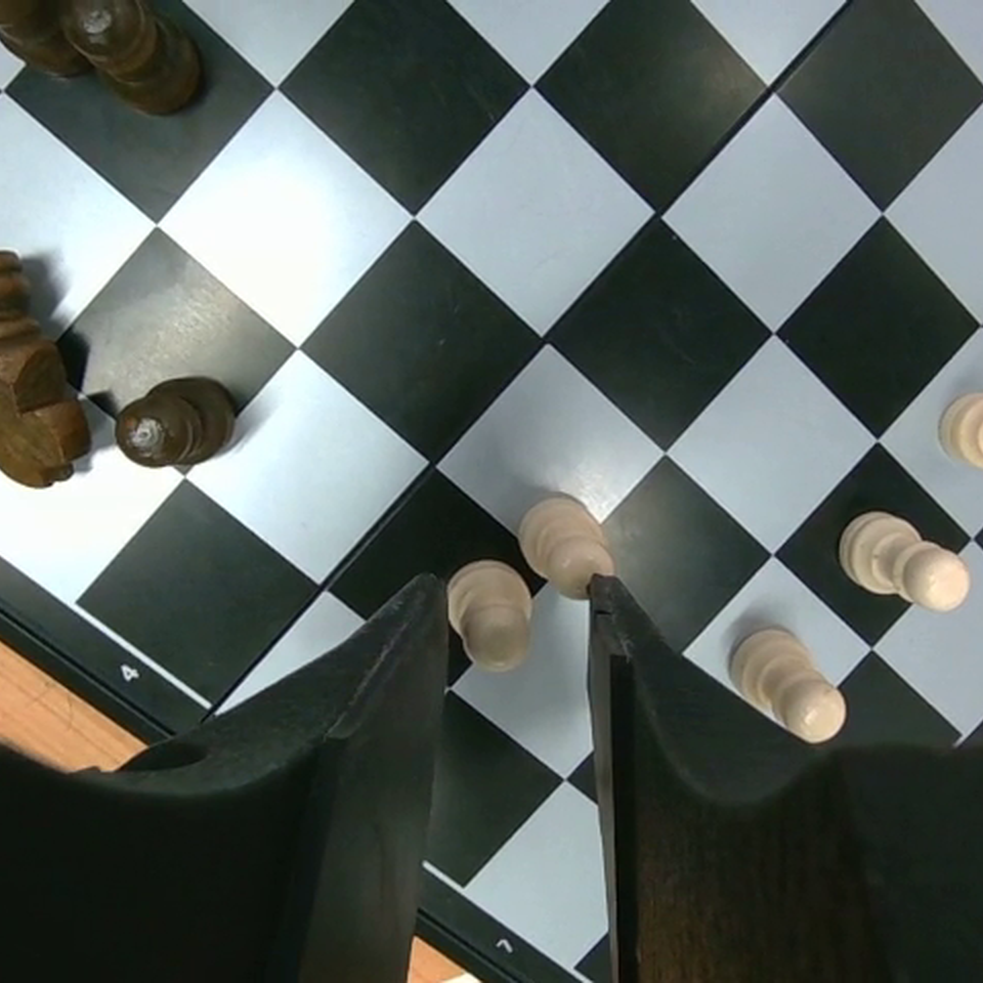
Q: Say whether the arm needs to shift left or right to align with the board located at (754,441).
A: right
Q: Find the depth of the board located at (754,441).
A: approx. 6.9 inches
